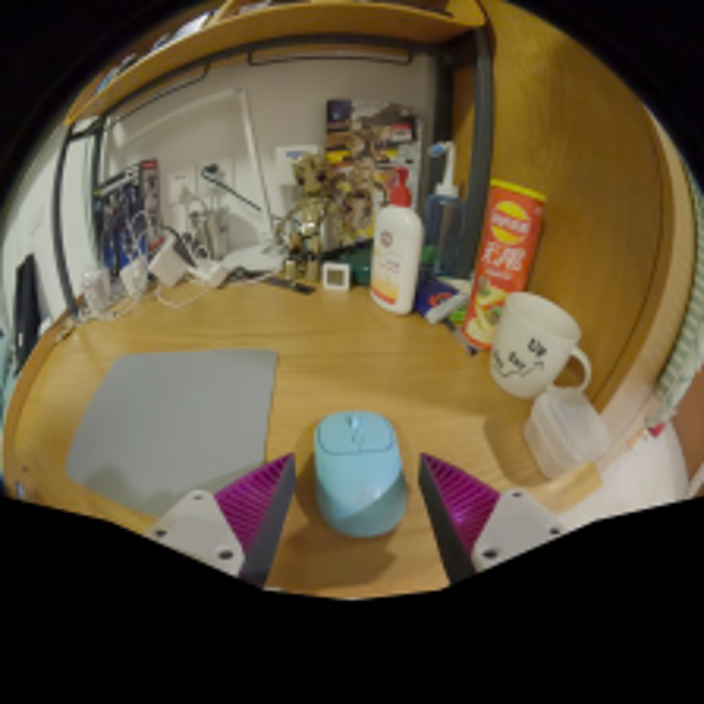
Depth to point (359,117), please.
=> 37.6 cm
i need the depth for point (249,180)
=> 48.9 cm
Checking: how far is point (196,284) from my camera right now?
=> 47.1 cm
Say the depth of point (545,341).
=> 20.9 cm
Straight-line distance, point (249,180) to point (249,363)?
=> 44.7 cm
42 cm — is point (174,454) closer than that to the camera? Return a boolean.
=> true
